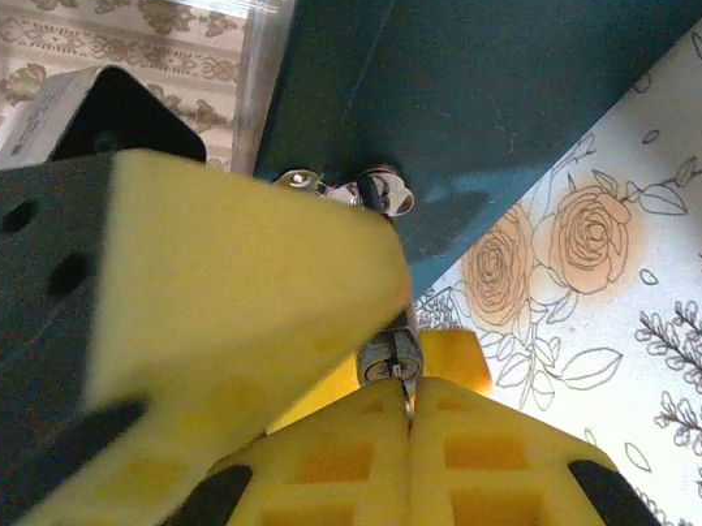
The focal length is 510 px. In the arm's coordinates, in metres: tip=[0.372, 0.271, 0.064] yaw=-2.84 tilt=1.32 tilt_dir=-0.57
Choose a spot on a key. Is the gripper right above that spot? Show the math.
Key: at (390, 357)
Where the gripper would land: (617, 405)
Error right in the picture ≈ 0.000 m
Error up in the picture ≈ 0.009 m
Picture right, in the arm's axes = (cos(yaw), sin(yaw)) = (cos(-2.84), sin(-2.84)) = (-0.955, -0.297)
Picture up, in the arm's axes = (-sin(yaw), cos(yaw)) = (0.297, -0.955)
Move = error right · picture right + error up · picture up = 0.000 · (-0.955, -0.297) + 0.009 · (0.297, -0.955) = (0.003, -0.009) m
New position = tip + move = (0.372, 0.271) + (0.003, -0.009) = (0.375, 0.262) m
Length of the move = √(0.003² + (-0.009)²) = 0.009 m
Lined up (within 0.02 m)? 0.009 < 0.02, so yes
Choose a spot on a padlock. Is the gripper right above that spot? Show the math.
Padlock: at (377, 190)
Where the gripper would land: (617, 405)
Error right in the picture ≈ -0.009 m
Error up in the picture ≈ 0.047 m
Picture right, in the arm's axes = (cos(yaw), sin(yaw)) = (cos(-2.84), sin(-2.84)) = (-0.955, -0.297)
Picture up, in the arm's axes = (-sin(yaw), cos(yaw)) = (0.297, -0.955)
Move = error right · picture right + error up · picture up = -0.009 · (-0.955, -0.297) + 0.047 · (0.297, -0.955) = (0.023, -0.042) m
New position = tip + move = (0.372, 0.271) + (0.023, -0.042) = (0.395, 0.229) m
Length of the move = √(0.023² + (-0.042)²) = 0.048 m
Lined up (within 0.02 m)? 0.048 ≥ 0.02, so no
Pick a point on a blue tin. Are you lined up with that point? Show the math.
Blue tin: at (503, 57)
Where the gripper would land: (617, 405)
Error right in the picture ≈ 0.026 m, ignoring height (the point only appears left of the landing spot because of the viewpoint)
Error up in the picture ≈ 0.062 m
Picture right, in the arm's axes = (cos(yaw), sin(yaw)) = (cos(-2.84), sin(-2.84)) = (-0.955, -0.297)
Picture up, in the arm's axes = (-sin(yaw), cos(yaw)) = (0.297, -0.955)
Move = error right · picture right + error up · picture up = 0.026 · (-0.955, -0.297) + 0.062 · (0.297, -0.955) = (-0.006, -0.067) m
New position = tip + move = (0.372, 0.271) + (-0.006, -0.067) = (0.366, 0.204) m
Length of the move = √((-0.006)² + (-0.067)²) = 0.067 m
Lined up (within 0.02 m)? 0.067 ≥ 0.02, so no
